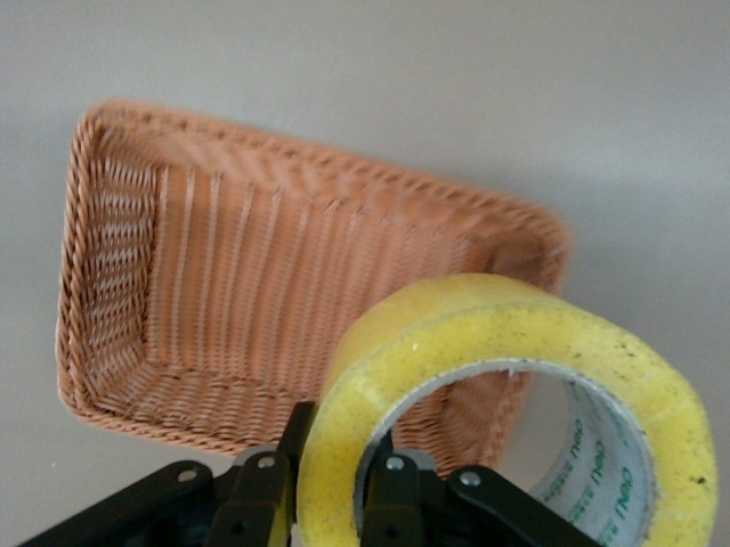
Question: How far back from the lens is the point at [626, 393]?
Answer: about 4.4 in

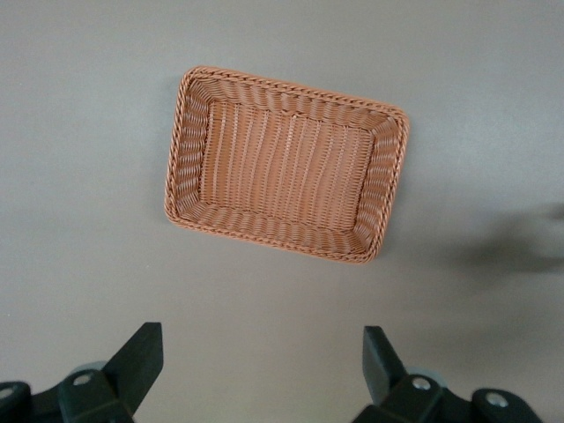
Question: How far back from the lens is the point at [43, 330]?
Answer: about 25.5 in

